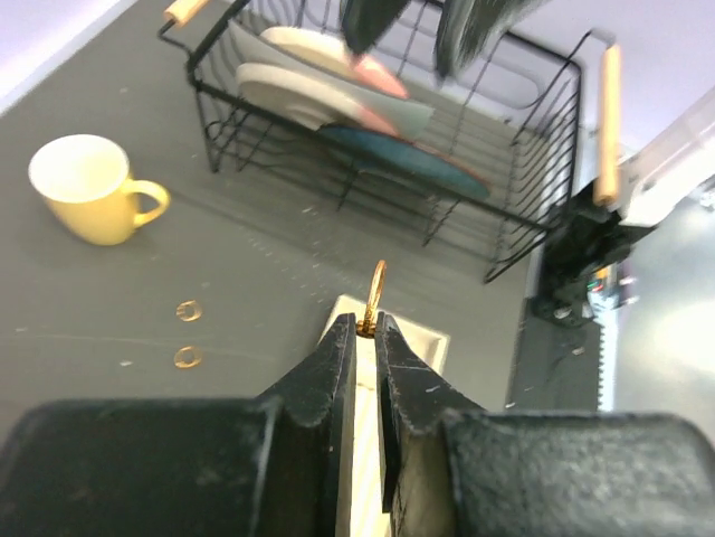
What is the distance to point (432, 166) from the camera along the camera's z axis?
17.39 inches

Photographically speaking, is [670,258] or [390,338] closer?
[390,338]

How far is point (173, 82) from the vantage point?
0.619 m

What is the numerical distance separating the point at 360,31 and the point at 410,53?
0.656 metres

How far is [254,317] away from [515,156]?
491 mm

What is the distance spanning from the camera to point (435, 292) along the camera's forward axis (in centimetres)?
55.7

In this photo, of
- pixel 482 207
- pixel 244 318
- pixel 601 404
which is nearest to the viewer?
pixel 482 207

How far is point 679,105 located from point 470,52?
775 millimetres

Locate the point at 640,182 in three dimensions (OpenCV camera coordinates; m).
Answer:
(0.285, -0.089, 0.444)

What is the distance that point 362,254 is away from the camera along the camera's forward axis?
0.559m

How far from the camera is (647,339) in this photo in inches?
23.42

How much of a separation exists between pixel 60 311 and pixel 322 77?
35.6cm

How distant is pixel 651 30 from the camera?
2.025ft

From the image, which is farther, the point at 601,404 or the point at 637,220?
the point at 601,404

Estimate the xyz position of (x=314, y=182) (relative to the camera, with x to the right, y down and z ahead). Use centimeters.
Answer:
(-6.6, -11.7, 59.2)

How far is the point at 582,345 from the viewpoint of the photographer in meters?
0.563

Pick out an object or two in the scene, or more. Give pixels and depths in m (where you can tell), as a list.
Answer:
- rack [447,218]
- mug [95,188]
- table [268,285]: 0.511 m
- rings [189,310]
- thin gold ring [377,293]

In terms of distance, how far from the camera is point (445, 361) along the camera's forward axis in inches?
20.29
